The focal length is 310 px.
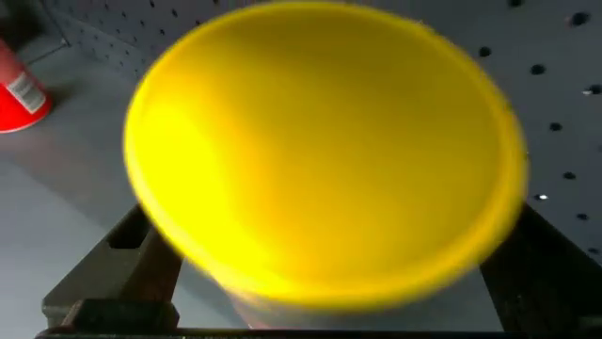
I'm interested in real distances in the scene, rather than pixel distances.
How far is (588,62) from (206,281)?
0.259m

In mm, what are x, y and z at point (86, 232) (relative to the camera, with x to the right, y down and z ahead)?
(-175, 51, 253)

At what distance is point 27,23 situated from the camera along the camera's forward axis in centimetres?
41.0

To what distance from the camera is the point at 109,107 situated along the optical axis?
34.1 cm

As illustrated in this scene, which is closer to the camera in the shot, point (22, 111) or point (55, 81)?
point (22, 111)

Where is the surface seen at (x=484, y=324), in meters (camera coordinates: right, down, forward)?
(0.136, 0.114, 0.230)

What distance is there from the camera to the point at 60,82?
1.187 ft

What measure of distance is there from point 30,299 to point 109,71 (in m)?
0.267

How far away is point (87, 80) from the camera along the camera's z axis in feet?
1.198

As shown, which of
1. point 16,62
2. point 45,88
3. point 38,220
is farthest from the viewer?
point 45,88

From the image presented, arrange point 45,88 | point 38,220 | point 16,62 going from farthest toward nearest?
point 45,88 > point 16,62 > point 38,220

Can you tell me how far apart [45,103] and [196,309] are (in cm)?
28.0

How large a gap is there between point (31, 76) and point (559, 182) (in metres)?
0.458

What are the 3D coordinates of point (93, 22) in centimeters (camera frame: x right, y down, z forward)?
(-23.1, -16.5, 34.5)

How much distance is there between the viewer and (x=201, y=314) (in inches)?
8.74

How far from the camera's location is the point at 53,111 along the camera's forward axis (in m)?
0.332

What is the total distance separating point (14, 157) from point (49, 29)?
0.702ft

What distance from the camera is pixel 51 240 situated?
0.807 ft

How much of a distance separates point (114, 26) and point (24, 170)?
16.9cm

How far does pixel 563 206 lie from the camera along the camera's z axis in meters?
0.187

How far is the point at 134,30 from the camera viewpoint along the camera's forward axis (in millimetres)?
315
